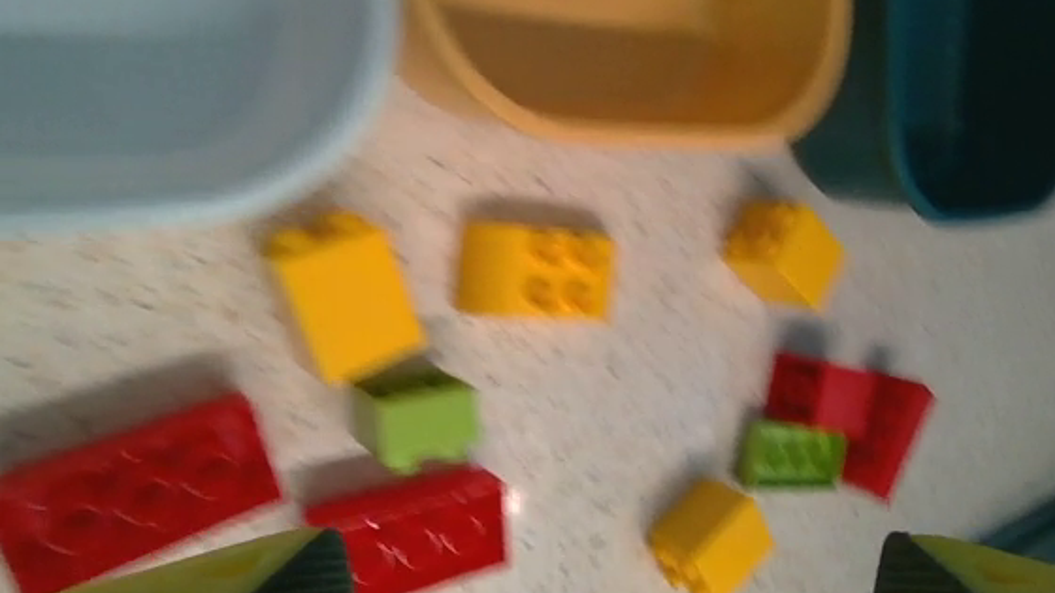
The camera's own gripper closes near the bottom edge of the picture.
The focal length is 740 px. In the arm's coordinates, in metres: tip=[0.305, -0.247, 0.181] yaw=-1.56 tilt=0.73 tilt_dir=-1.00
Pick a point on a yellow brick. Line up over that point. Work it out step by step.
Yellow brick: pixel (336, 272)
Going straight down, the gripper lands at: (310, 375)
Error right in the image ≈ 0.006 m
Error up in the image ≈ 0.030 m
Image right, in the arm's axes = (cos(yaw), sin(yaw)) = (cos(-1.56), sin(-1.56)) = (0.011, -1.000)
Image up, in the arm's axes = (-sin(yaw), cos(yaw)) = (1.000, 0.011)
Move = error right × image right + error up × image up = 0.006 × (0.011, -1.000) + 0.030 × (1.000, 0.011) = (0.030, -0.006) m
Target = tip + move = (0.305, -0.247) + (0.030, -0.006) = (0.335, -0.253) m
Distance to move = √(0.030² + (-0.006)²) = 0.031 m
Lined up before the move (within 0.02 m)? 0.031 ≥ 0.02, so no
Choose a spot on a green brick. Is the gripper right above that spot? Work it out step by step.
Green brick: pixel (780, 452)
Going straight down, the gripper lands at: (310, 375)
Error right in the image ≈ 0.214 m
Error up in the image ≈ -0.065 m
Image right, in the arm's axes = (cos(yaw), sin(yaw)) = (cos(-1.56), sin(-1.56)) = (0.011, -1.000)
Image up, in the arm's axes = (-sin(yaw), cos(yaw)) = (1.000, 0.011)
Move = error right × image right + error up × image up = 0.214 × (0.011, -1.000) + (-0.065) × (1.000, 0.011) = (-0.063, -0.215) m
Target = tip + move = (0.305, -0.247) + (-0.063, -0.215) = (0.242, -0.462) m
Distance to move = √((-0.063)² + (-0.215)²) = 0.224 m
Lined up (within 0.02 m)? 0.224 ≥ 0.02, so no
